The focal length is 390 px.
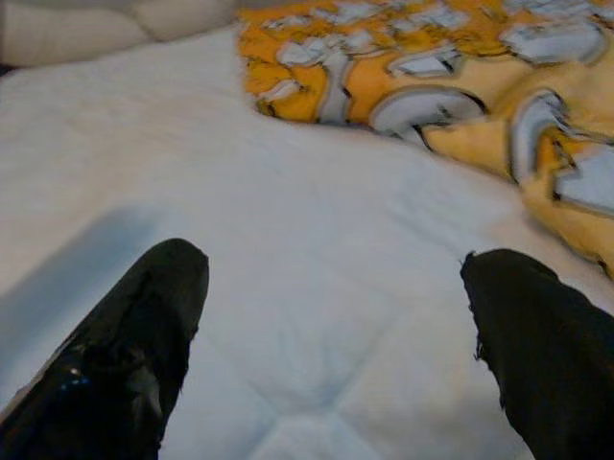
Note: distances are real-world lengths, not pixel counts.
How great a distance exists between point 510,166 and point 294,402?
266 millimetres

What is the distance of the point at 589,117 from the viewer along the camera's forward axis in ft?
1.210

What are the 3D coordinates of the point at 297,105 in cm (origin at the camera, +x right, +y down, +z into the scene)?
(-1.3, -16.2, 52.0)

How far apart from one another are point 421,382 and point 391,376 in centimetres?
1.9

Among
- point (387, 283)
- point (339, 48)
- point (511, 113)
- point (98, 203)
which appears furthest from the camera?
point (339, 48)

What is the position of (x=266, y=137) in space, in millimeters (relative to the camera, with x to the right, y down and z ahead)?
(-54, -118, 512)

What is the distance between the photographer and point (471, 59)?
0.412m

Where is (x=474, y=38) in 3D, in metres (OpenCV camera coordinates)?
(0.257, -0.291, 0.599)

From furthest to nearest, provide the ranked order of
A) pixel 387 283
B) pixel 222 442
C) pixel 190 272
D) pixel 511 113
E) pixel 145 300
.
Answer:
pixel 511 113, pixel 387 283, pixel 222 442, pixel 190 272, pixel 145 300

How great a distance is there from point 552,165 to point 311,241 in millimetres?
203

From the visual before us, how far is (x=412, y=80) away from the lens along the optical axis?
41.7 centimetres

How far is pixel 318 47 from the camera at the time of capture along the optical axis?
74.8 cm

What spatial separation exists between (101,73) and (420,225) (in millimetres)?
891

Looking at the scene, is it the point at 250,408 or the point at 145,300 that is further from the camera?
the point at 250,408

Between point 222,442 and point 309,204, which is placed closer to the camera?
point 222,442

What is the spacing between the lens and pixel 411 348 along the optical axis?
0.855ft

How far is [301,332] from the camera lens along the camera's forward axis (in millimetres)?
280

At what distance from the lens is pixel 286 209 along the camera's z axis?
385 mm

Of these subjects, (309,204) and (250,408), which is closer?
(250,408)

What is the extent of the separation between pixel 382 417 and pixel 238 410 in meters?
0.093

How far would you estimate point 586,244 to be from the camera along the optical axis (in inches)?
10.57

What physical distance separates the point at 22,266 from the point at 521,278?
44.5cm

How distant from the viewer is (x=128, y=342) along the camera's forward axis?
0.206 feet
